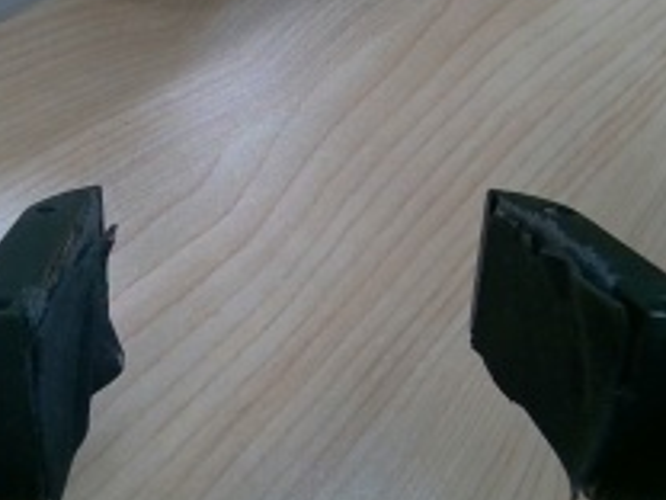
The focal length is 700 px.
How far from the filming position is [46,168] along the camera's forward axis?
156 millimetres

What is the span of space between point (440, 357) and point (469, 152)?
68mm

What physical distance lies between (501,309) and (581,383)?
0.063ft

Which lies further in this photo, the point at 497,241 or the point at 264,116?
the point at 264,116

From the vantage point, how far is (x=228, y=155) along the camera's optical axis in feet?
0.60

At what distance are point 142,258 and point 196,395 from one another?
3.5 centimetres

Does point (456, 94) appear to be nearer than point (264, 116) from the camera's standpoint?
No

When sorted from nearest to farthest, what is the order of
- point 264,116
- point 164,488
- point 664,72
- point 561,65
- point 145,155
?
point 164,488 → point 145,155 → point 264,116 → point 561,65 → point 664,72

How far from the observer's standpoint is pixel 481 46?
0.24 meters

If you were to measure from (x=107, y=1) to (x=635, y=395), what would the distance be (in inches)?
6.23

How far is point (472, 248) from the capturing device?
213 millimetres

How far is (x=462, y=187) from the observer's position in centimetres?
21.9

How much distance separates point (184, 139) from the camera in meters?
0.18

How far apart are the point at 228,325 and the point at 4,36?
91 millimetres

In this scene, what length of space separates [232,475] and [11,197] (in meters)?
0.08

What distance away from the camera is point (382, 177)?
204 mm

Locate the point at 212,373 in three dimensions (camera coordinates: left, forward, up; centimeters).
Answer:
(2.9, 16.1, -2.9)

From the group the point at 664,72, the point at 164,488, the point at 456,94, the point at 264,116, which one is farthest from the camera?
the point at 664,72

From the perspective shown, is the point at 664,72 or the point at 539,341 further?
the point at 664,72

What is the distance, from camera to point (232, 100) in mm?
188

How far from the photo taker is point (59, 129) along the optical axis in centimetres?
16.1

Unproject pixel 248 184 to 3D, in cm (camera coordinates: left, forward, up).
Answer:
(2.3, 18.2, 1.7)

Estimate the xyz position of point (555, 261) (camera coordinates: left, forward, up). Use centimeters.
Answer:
(-2.7, 9.0, -0.1)
